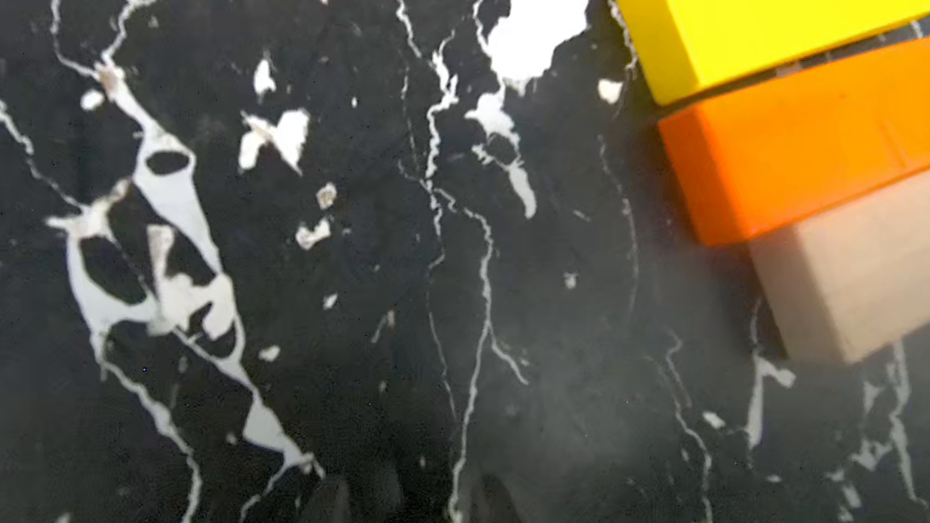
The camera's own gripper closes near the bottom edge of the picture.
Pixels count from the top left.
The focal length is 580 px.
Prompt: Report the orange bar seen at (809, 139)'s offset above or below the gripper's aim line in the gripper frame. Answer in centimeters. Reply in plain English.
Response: The TCP, moving up or down in the gripper frame to center on the orange bar seen at (809, 139), needs to go 4 centimeters up.

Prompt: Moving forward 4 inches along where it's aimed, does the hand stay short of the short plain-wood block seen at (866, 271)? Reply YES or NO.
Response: NO

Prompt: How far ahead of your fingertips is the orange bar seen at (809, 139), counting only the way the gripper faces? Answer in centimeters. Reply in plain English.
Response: Along the gripper's pointing direction, the orange bar seen at (809, 139) lies ahead of the fingertips by 6 centimeters.

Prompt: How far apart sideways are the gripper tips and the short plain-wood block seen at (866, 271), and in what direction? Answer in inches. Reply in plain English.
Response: The side offset from the fingertips to the short plain-wood block seen at (866, 271) works out to 4 inches to the right.

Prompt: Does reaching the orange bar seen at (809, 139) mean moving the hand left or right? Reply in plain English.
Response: Compared with the jaws, the orange bar seen at (809, 139) is off to the right.

